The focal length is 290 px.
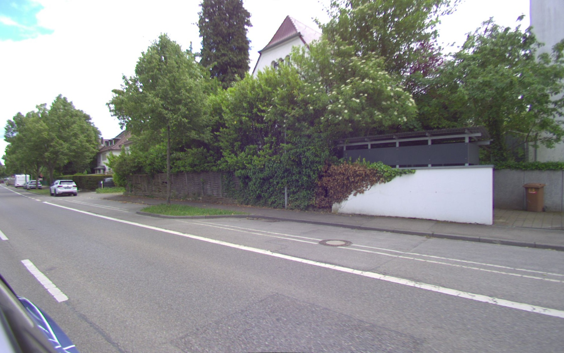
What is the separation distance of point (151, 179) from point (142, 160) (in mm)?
2023

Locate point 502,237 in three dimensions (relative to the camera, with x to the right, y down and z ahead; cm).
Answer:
(519, 139, 675)

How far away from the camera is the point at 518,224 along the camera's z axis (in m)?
7.90

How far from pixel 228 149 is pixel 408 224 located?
9578 millimetres

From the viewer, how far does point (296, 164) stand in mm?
11985

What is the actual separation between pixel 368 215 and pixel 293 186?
3.44 meters

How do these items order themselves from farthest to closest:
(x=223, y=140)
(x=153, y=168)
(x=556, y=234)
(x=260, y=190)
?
(x=153, y=168) → (x=223, y=140) → (x=260, y=190) → (x=556, y=234)

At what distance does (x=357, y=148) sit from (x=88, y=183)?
3400 centimetres

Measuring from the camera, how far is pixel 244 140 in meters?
15.2

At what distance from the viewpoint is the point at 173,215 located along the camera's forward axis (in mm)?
11977

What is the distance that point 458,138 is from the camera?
32.8 feet

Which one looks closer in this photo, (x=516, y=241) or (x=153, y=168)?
(x=516, y=241)

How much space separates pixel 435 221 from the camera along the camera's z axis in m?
8.91

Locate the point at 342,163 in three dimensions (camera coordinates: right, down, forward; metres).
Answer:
(2.44, -0.44, 11.08)

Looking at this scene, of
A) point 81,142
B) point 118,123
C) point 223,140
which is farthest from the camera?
point 81,142

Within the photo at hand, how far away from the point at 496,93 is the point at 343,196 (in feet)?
19.0

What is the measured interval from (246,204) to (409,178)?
7.86 metres

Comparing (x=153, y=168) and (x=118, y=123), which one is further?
(x=118, y=123)

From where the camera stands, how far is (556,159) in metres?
11.1

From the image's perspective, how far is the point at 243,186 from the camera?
14.7m

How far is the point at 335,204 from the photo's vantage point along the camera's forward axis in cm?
1126

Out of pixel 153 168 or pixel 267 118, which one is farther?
pixel 153 168

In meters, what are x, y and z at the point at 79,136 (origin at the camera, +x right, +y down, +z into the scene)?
(-24.19, -4.68, 35.77)
